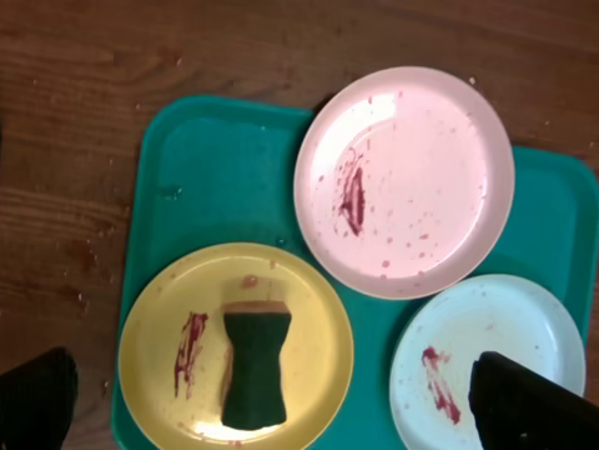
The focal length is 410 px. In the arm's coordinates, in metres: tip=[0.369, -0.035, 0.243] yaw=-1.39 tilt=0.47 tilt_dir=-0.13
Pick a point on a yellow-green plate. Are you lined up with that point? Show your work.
Yellow-green plate: pixel (207, 280)
Where the gripper would land: (228, 265)
Error right in the image ≈ -0.017 m
Error up in the image ≈ -0.012 m
Image right, in the arm's axes = (cos(yaw), sin(yaw)) = (cos(-1.39), sin(-1.39)) = (0.180, -0.984)
Image up, in the arm's axes = (-sin(yaw), cos(yaw)) = (0.984, 0.180)
Move = error right × image right + error up × image up = -0.017 × (0.180, -0.984) + (-0.012) × (0.984, 0.180) = (-0.015, 0.015) m
Target = tip + move = (0.369, -0.035) + (-0.015, 0.015) = (0.354, -0.020) m
Distance to move = √((-0.015)² + 0.015²) = 0.021 m
Lined up (within 0.02 m)? 0.021 ≥ 0.02, so no
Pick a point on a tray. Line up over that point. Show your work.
Tray: pixel (214, 193)
Where the gripper would land: (228, 265)
Error right in the image ≈ -0.013 m
Error up in the image ≈ 0.059 m
Image right, in the arm's axes = (cos(yaw), sin(yaw)) = (cos(-1.39), sin(-1.39)) = (0.180, -0.984)
Image up, in the arm's axes = (-sin(yaw), cos(yaw)) = (0.984, 0.180)
Move = error right × image right + error up × image up = -0.013 × (0.180, -0.984) + 0.059 × (0.984, 0.180) = (0.056, 0.023) m
Target = tip + move = (0.369, -0.035) + (0.056, 0.023) = (0.425, -0.012) m
Distance to move = √(0.056² + 0.023²) = 0.061 m
Lined up before moving (within 0.02 m)? 0.061 ≥ 0.02, so no
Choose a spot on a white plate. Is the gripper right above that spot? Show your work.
White plate: pixel (496, 313)
Where the gripper would land: (228, 265)
Error right in the image ≈ 0.243 m
Error up in the image ≈ -0.045 m
Image right, in the arm's axes = (cos(yaw), sin(yaw)) = (cos(-1.39), sin(-1.39)) = (0.180, -0.984)
Image up, in the arm's axes = (-sin(yaw), cos(yaw)) = (0.984, 0.180)
Move = error right × image right + error up × image up = 0.243 × (0.180, -0.984) + (-0.045) × (0.984, 0.180) = (-0.001, -0.247) m
Target = tip + move = (0.369, -0.035) + (-0.001, -0.247) = (0.368, -0.282) m
Distance to move = √((-0.001)² + (-0.247)²) = 0.247 m
Lined up (within 0.02 m)? 0.247 ≥ 0.02, so no
